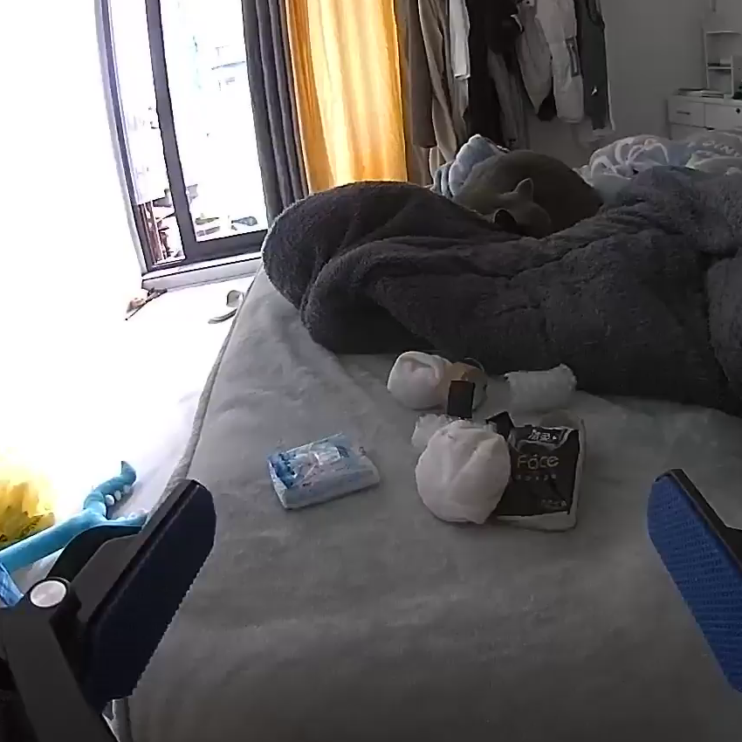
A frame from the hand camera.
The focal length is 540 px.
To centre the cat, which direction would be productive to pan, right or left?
right
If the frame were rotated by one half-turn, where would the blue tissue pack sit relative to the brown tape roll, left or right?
right
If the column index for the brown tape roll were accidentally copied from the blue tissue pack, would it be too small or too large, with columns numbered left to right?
too small
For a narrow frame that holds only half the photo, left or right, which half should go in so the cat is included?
right
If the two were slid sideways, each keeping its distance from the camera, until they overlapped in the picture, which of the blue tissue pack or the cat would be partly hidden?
the cat
